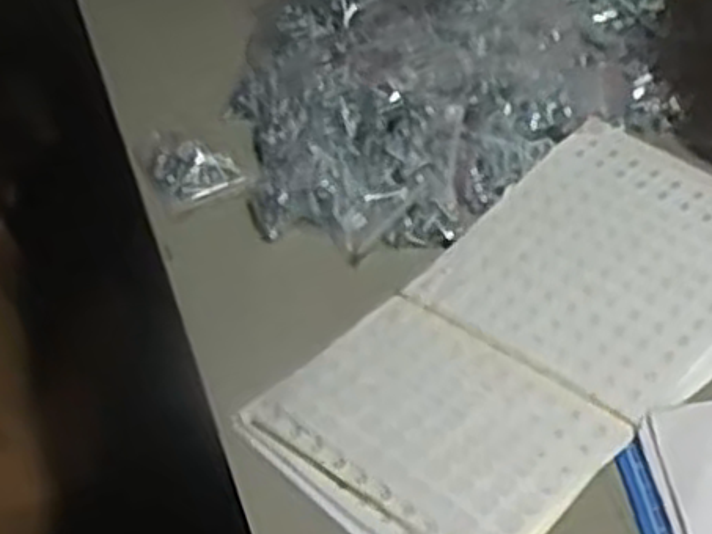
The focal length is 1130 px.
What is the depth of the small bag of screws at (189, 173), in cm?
56.7
